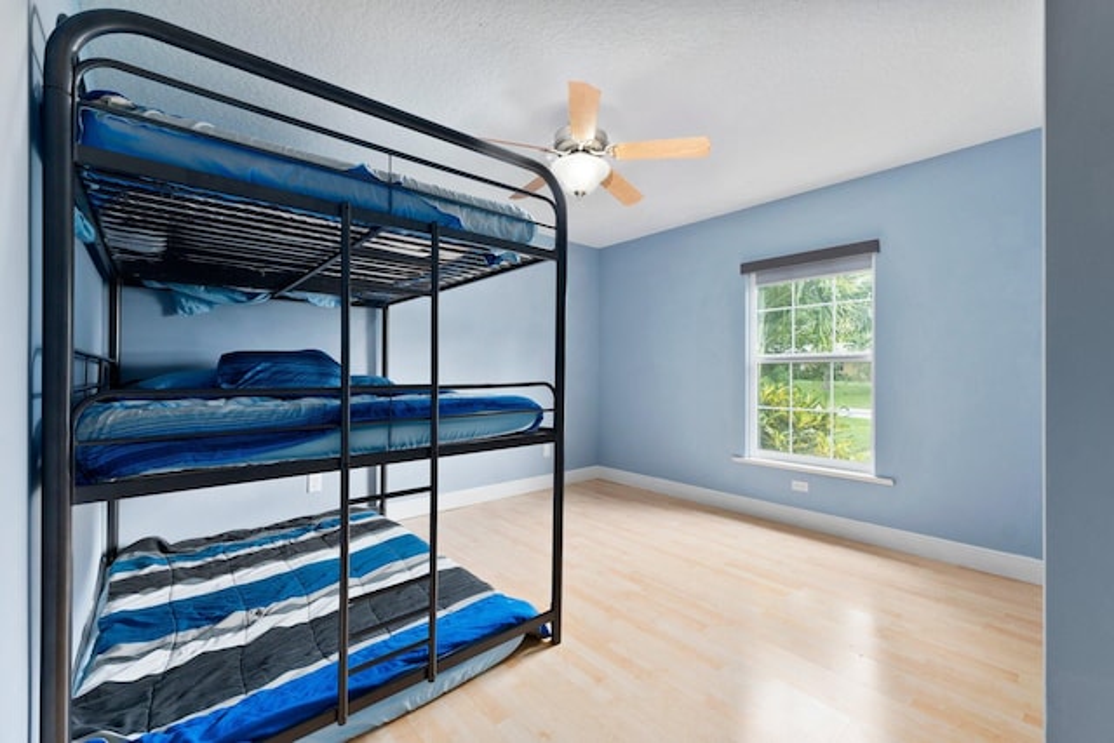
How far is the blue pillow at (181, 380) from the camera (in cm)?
202.3
